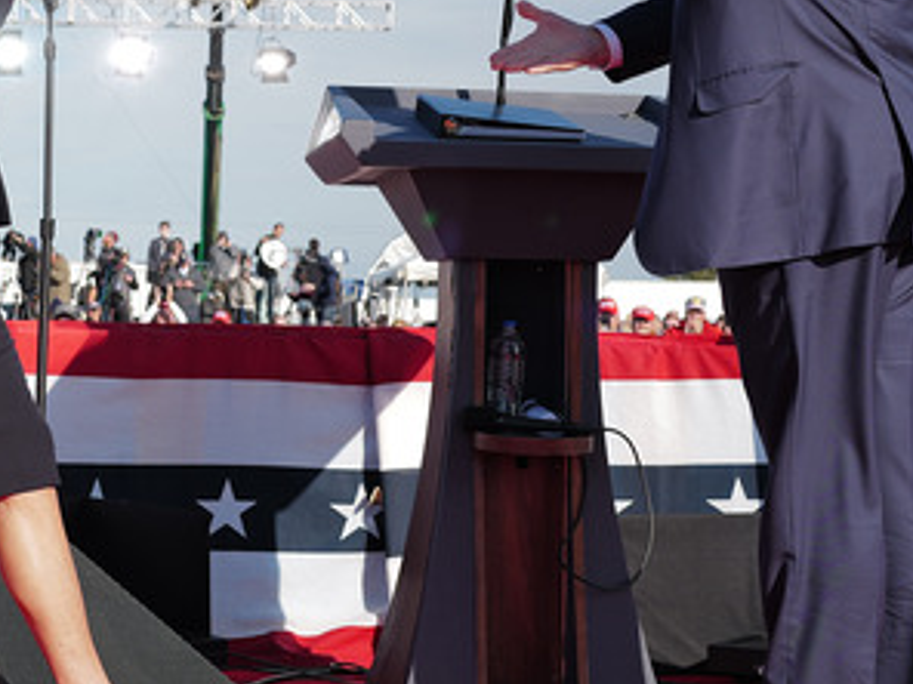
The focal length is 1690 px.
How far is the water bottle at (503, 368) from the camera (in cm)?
342.6
